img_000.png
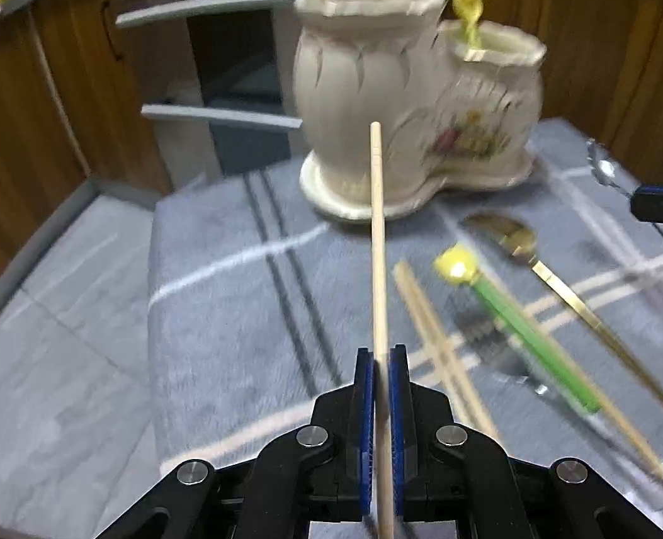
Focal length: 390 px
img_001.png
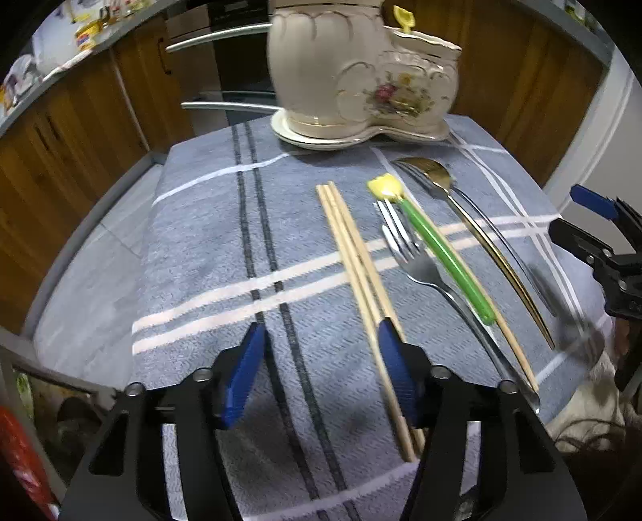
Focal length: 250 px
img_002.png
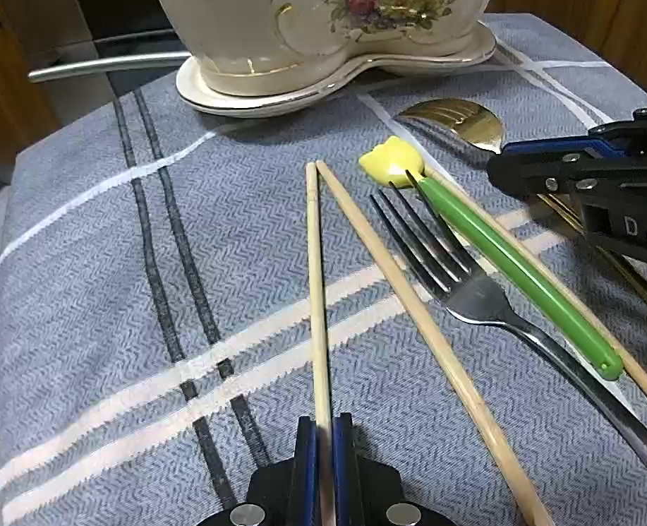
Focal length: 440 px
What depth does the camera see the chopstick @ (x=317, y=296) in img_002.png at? 6.0 in
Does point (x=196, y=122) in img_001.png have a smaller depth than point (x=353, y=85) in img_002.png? no
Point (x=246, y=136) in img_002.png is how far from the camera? 8.4 in
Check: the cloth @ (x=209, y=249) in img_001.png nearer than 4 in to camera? no
